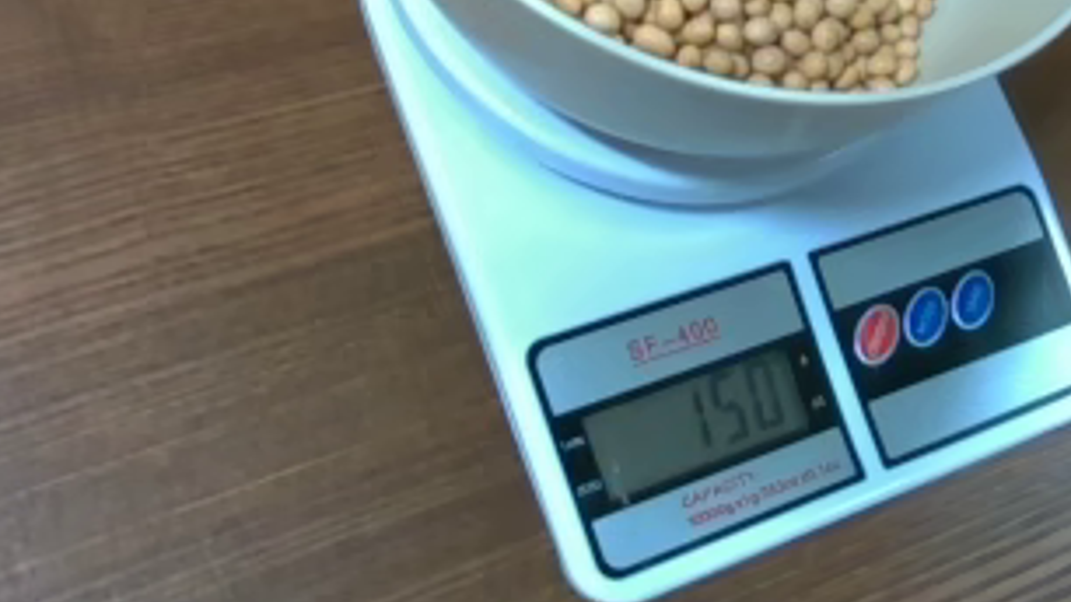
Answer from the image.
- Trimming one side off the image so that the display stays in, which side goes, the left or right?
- left
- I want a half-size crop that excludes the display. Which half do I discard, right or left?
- right
